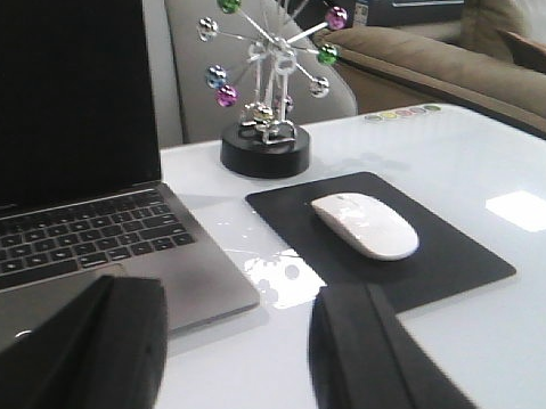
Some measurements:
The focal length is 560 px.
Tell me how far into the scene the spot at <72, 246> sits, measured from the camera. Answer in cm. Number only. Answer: 46.5
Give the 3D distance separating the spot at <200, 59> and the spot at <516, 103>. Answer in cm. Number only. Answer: 69.6
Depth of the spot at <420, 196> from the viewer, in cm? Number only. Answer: 61.1
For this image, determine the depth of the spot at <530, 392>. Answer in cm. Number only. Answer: 38.2
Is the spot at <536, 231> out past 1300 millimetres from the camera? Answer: no
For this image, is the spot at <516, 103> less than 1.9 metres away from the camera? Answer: yes
